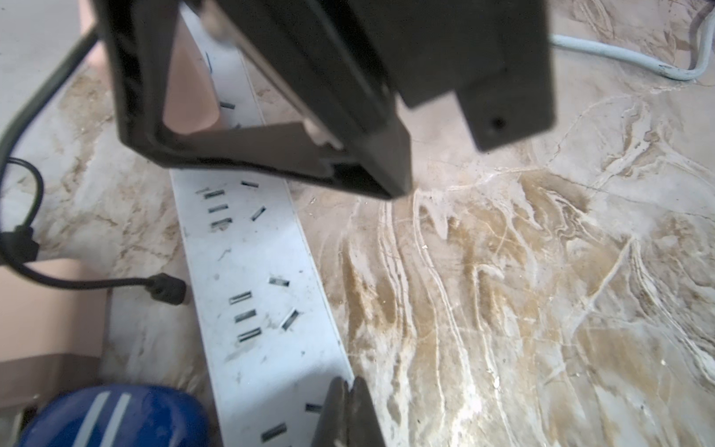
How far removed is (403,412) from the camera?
0.123 metres

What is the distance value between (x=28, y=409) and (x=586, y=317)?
0.225 meters

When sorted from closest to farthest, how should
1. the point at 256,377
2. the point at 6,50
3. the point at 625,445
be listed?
the point at 256,377, the point at 625,445, the point at 6,50

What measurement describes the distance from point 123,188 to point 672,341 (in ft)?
0.933

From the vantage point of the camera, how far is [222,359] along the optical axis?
0.325 feet

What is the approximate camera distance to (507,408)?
0.130 metres

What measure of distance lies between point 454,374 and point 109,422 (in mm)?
124

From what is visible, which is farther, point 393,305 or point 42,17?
point 42,17

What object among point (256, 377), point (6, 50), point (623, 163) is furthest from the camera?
point (623, 163)

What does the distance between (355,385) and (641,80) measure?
0.320 m

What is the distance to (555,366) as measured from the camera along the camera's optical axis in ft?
0.463

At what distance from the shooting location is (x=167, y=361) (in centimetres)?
11.5

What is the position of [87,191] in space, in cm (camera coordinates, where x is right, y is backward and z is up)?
(-12.7, -13.6, 1.4)

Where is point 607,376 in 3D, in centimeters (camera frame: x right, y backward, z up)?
(11.8, -14.3, -6.8)

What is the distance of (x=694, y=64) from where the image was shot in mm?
269

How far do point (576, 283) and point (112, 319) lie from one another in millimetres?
220

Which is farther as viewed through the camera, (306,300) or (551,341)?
(551,341)

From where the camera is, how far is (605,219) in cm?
18.3

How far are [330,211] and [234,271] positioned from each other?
56 millimetres

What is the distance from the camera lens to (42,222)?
0.419 feet

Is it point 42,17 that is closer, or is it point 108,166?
point 108,166

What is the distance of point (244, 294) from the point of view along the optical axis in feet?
0.365

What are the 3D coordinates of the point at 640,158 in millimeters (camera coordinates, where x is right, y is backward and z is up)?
(194, -209, 42)
